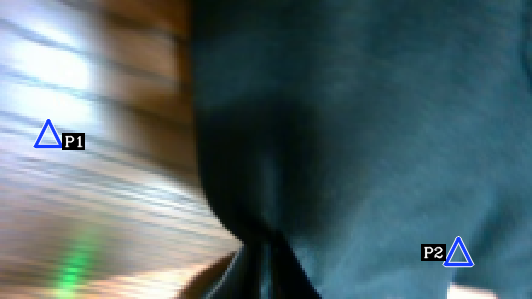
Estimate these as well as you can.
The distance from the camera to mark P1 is 2.2 inches.
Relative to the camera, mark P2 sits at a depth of 5.1 inches.
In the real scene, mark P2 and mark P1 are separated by 6.5 inches, point to point.
